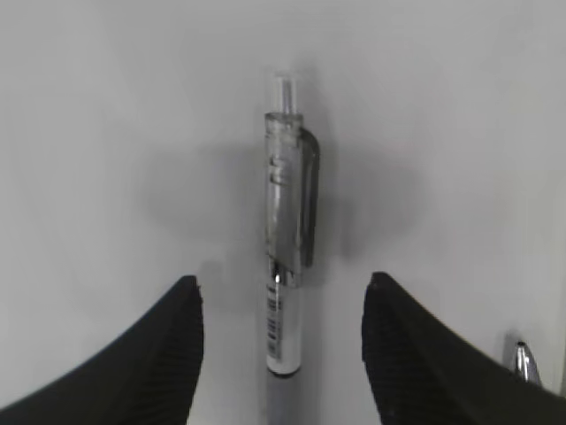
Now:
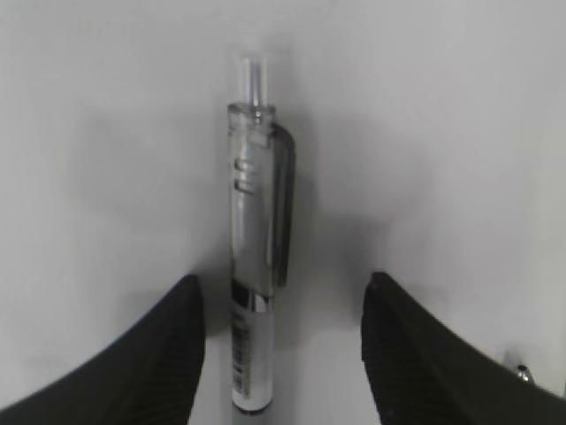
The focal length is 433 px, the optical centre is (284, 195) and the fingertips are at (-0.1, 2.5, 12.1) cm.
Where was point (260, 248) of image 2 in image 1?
[290, 231]
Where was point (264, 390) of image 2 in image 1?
[294, 356]
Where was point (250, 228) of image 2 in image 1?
[282, 214]
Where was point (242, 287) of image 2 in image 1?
[275, 263]
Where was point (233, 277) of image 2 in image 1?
[267, 254]
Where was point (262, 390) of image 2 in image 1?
[292, 356]
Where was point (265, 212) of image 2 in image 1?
[295, 200]
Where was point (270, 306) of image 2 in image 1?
[298, 283]
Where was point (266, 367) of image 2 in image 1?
[295, 335]
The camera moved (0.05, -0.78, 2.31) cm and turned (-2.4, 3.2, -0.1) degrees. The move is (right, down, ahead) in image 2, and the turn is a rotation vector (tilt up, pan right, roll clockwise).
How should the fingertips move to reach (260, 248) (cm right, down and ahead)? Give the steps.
Same point in image 1: (290, 231)
Lens distortion: small
With the camera's turn undone = (290, 231) rotated by (2.4, -3.2, 0.1) degrees = (266, 213)
Shift in y = 213 - 248 = -35 px
Pixels from centre = 213 - 195 = 18 px
Depth = (focal length * move down - pixels from centre * move ahead) / shift = (433 * (-0.78) - 18 * 2.31) / (-35) = (-337.74 - 41.58) / (-35) = -379.32 / (-35) = 10.8 cm
Right of the camera = (x - centre x) * depth / focal length = (260 - 284) * 10.8 / 433 = -0.6 cm
Down from the camera = (y - centre y) * depth / focal length = (248 - 195) * 10.8 / 433 = 1.3 cm
Offset = (right, down, depth) - fingertips = (-0.6, 1.3, 10.8) - (-0.1, 2.5, 12.1) = (-0.5, -1.2, -1.3) cm
Between the fingers? maybe
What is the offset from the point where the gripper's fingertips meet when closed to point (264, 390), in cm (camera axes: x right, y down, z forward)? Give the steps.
Same point in image 1: (294, 356)
Lens distortion: small
With the camera's turn undone = (294, 356) rotated by (2.4, -3.2, 0.1) degrees = (270, 336)
Shift in y = 336 - 390 = -54 px
Pixels from centre = 336 - 195 = 141 px
Depth = (focal length * move down - pixels from centre * move ahead) / shift = (433 * (-0.78) - 141 * 2.31) / (-54) = (-337.74 - 325.71) / (-54) = -663.45 / (-54) = 12.3 cm
Right of the camera = (x - centre x) * depth / focal length = (264 - 284) * 12.3 / 433 = -0.6 cm
Down from the camera = (y - centre y) * depth / focal length = (390 - 195) * 12.3 / 433 = 5.5 cm
Offset = (right, down, depth) - fingertips = (-0.6, 5.5, 12.3) - (-0.1, 2.5, 12.1) = (-0.5, 3.0, 0.2) cm
Between the fingers? no
